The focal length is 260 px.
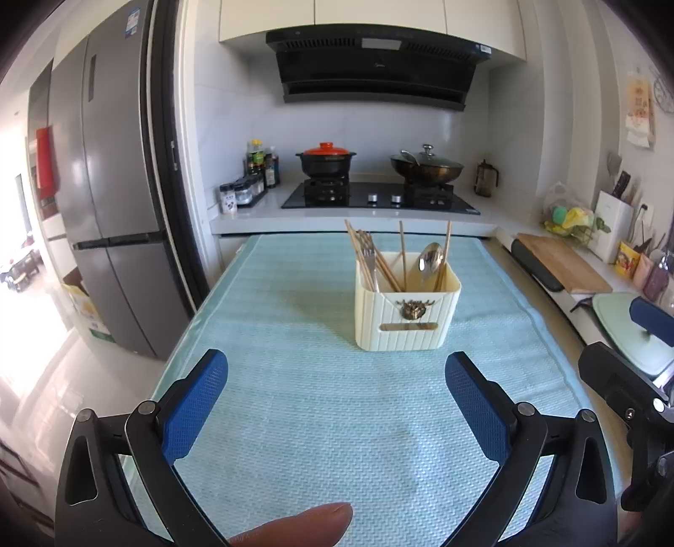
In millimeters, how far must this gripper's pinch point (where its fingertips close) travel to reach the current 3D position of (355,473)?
240

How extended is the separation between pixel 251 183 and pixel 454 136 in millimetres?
1047

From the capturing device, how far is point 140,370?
3.872ft

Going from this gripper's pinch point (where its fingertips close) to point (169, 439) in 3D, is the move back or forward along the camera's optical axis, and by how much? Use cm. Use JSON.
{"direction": "back", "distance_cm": 7.5}

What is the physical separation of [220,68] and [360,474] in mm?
1256

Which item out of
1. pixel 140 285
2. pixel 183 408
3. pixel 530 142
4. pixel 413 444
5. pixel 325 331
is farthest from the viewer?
pixel 140 285

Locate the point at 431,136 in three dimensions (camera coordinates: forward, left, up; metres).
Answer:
(1.140, -0.498, 0.735)

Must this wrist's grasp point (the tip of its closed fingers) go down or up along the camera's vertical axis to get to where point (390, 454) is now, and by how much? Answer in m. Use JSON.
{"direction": "down", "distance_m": 0.189}

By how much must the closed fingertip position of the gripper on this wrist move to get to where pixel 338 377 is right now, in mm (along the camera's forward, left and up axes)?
(257, -5, -120)

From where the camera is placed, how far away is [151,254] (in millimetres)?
849

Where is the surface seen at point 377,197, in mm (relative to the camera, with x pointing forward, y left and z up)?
(915, -155, 298)

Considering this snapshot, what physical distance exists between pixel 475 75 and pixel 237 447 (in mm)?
1699

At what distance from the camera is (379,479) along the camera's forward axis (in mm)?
244

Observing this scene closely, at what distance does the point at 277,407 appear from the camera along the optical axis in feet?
1.111

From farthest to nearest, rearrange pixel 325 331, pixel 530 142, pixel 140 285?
pixel 140 285, pixel 530 142, pixel 325 331

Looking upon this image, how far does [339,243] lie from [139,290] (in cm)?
95.3

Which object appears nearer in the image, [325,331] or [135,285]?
[325,331]

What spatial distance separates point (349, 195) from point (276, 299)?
2.049 ft

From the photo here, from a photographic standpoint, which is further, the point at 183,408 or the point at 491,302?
the point at 491,302

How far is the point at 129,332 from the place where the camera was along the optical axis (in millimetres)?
1142

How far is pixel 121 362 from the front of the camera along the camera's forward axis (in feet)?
3.932

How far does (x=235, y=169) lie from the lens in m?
1.017

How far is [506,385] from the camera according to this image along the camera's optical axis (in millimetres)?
340

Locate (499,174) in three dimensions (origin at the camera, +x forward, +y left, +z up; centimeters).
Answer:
(103.5, -82.0, 52.1)

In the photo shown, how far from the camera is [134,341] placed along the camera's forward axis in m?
1.183

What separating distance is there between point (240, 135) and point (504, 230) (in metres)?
1.165

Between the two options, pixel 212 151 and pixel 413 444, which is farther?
pixel 212 151
